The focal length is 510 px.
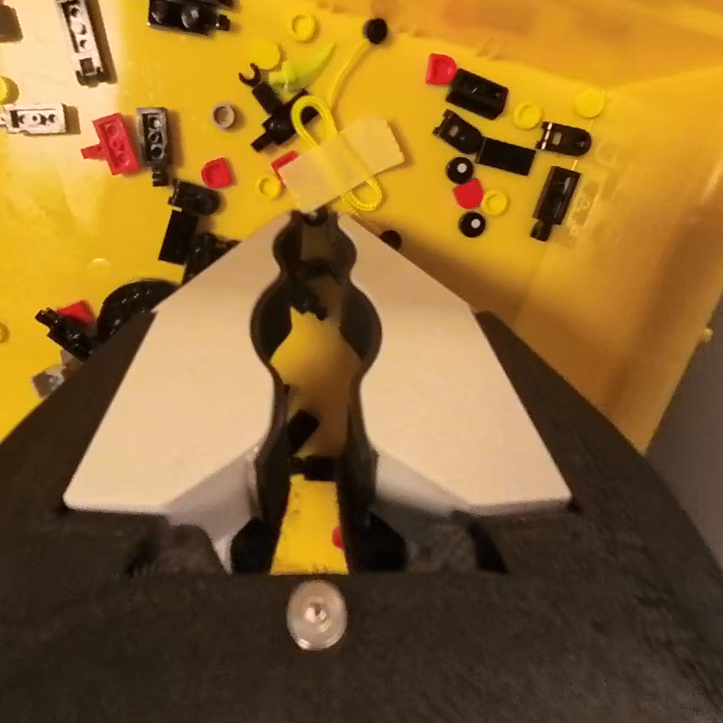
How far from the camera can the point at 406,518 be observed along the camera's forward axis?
0.253 ft

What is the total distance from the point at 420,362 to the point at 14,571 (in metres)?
0.061

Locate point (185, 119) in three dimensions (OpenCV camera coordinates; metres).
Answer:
(-0.052, -0.073, 0.136)

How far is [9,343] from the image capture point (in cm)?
16.0

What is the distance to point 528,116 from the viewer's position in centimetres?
14.3

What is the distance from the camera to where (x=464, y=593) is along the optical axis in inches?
2.29

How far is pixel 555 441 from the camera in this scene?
3.07 inches

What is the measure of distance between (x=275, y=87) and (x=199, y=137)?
28mm

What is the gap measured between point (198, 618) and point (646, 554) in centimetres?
5.1

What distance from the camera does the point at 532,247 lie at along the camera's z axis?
0.534ft

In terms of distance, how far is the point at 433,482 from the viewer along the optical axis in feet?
0.235

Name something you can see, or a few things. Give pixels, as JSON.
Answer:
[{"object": "yellow-green string", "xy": [329, 136]}]

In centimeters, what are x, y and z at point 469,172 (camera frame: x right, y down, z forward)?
(3.2, -5.8, 14.7)

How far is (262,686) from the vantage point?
0.051 metres
